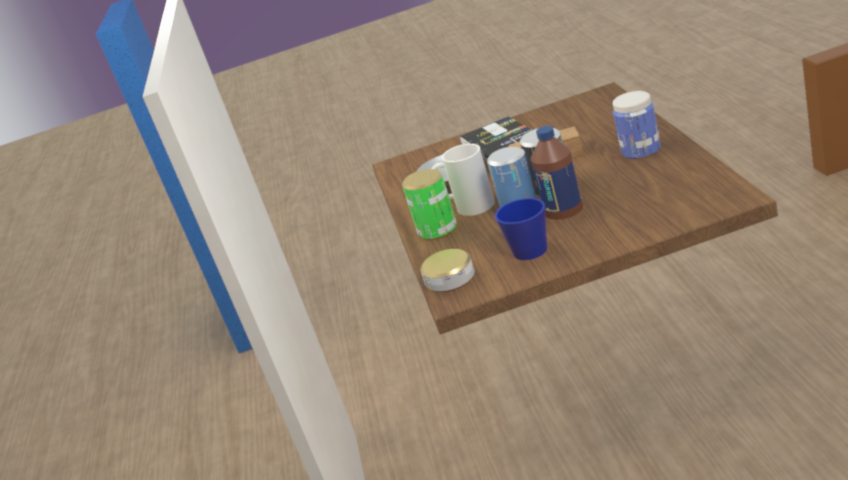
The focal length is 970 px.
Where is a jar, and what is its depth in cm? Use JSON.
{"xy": [636, 125], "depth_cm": 177.0}
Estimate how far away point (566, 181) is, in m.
1.658
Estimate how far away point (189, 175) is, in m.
1.338
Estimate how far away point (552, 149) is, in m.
1.641
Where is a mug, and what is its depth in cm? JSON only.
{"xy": [467, 179], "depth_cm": 176.3}
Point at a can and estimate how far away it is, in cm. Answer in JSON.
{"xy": [429, 204], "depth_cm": 171.9}
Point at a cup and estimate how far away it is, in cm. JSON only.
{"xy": [525, 233], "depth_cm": 156.5}
